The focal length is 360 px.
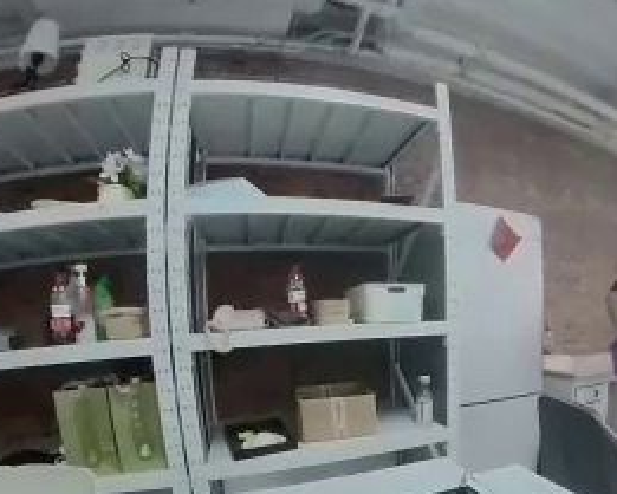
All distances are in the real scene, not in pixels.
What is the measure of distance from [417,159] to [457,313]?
117.8cm

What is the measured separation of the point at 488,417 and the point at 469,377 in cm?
22.2

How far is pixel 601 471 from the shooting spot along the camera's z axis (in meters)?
0.556

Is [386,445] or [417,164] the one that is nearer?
[386,445]

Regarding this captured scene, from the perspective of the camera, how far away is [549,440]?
31.77 inches

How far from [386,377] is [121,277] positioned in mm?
1425

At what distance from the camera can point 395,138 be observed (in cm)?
165.9

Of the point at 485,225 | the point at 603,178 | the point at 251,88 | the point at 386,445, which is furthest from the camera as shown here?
the point at 603,178

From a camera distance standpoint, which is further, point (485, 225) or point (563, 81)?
point (563, 81)

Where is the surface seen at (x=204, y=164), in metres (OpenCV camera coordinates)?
(-0.495, -0.404, 1.805)

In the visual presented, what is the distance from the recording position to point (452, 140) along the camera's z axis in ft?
7.355

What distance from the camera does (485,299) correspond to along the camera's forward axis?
54.05 inches

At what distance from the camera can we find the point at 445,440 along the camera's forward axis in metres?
1.155

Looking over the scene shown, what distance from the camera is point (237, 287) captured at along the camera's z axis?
177.9 centimetres

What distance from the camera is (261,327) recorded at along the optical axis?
1.183 m

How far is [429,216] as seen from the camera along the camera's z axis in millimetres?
1307

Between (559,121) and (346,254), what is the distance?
6.262ft

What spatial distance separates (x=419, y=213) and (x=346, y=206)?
27.5 cm

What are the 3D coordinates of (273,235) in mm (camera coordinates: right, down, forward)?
(-155, -53, 1638)

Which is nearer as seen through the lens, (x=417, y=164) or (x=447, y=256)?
(x=447, y=256)

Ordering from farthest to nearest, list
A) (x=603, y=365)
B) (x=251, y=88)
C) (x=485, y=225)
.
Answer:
(x=603, y=365) → (x=485, y=225) → (x=251, y=88)

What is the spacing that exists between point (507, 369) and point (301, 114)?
1373mm

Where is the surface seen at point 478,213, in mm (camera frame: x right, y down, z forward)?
(700, -169, 1438)
